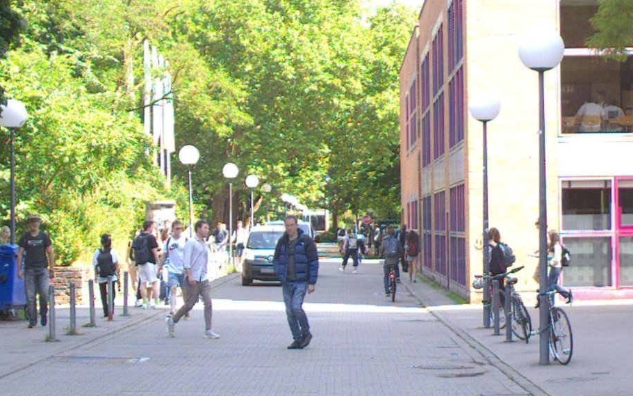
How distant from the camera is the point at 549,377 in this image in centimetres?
2528

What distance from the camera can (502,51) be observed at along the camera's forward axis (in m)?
52.9

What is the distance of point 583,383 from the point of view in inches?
944

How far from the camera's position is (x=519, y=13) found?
5288 cm

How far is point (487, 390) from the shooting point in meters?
23.7

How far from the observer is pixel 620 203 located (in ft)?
206

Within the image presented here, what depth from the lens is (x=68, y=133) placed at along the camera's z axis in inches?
2051
